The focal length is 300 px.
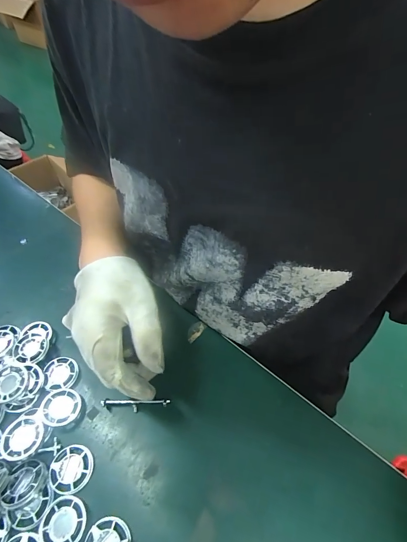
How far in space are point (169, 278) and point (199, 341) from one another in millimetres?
86

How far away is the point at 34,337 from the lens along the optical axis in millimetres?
340

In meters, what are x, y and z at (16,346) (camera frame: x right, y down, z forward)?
(-0.215, 0.087, 0.331)

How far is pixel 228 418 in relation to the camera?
0.309 metres

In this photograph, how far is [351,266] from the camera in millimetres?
228

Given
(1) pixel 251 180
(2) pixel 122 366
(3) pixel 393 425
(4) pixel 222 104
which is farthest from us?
(3) pixel 393 425

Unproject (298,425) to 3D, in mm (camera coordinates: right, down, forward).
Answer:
(98, 162, 307)

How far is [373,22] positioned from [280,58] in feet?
0.136

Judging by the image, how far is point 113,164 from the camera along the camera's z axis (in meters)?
0.279

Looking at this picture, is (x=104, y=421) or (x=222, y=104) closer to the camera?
(x=222, y=104)

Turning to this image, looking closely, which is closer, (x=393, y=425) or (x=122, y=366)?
(x=122, y=366)

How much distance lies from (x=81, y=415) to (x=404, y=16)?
0.386 m

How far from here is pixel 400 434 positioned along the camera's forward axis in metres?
1.060

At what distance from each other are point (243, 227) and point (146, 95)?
0.389 feet

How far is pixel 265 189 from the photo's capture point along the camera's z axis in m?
0.203

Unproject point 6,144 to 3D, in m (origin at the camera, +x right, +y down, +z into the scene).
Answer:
(-0.638, -0.407, 0.947)

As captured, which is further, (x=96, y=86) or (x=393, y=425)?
(x=393, y=425)

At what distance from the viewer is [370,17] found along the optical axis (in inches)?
5.42

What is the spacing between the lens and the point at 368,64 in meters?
0.147

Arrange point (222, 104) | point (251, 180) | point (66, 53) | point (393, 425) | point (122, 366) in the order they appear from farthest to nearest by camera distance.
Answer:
point (393, 425) > point (66, 53) > point (122, 366) > point (251, 180) > point (222, 104)

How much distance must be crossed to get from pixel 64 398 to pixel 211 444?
6.40 inches

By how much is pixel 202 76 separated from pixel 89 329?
7.87 inches

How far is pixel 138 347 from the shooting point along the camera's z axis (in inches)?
9.56
